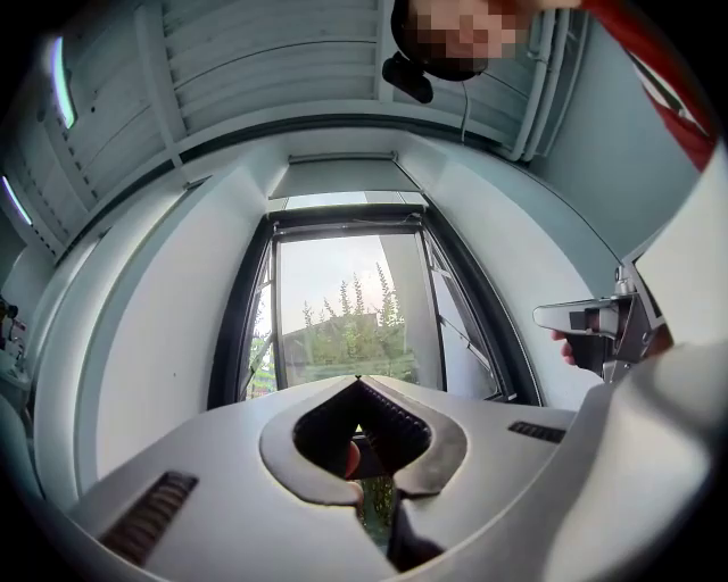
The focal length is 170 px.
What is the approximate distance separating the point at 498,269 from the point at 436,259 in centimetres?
29.4

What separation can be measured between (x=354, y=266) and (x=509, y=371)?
65.1 cm

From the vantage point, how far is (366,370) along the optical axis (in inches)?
25.13

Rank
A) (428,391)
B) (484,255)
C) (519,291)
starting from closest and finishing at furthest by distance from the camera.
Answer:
1. (428,391)
2. (519,291)
3. (484,255)

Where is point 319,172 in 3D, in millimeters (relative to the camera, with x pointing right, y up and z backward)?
(-250, 699, -882)

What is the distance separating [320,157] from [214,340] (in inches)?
48.39

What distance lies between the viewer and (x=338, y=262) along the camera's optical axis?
2.411 feet

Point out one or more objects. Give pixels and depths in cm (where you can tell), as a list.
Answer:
- glass [341,317]
- pale grey cassette [341,175]: 84.2 cm

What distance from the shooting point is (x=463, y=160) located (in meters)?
0.509

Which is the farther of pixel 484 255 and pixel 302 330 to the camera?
pixel 302 330

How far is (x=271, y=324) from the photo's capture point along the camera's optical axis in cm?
62.5

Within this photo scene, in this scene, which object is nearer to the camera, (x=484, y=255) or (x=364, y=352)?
(x=484, y=255)

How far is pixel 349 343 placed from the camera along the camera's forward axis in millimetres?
660

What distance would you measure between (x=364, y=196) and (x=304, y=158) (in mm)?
661

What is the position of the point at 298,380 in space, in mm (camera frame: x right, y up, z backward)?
(-250, -355, -616)

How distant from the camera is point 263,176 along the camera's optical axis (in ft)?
1.991

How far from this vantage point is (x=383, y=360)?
0.650m

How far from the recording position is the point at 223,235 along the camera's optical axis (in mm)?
378
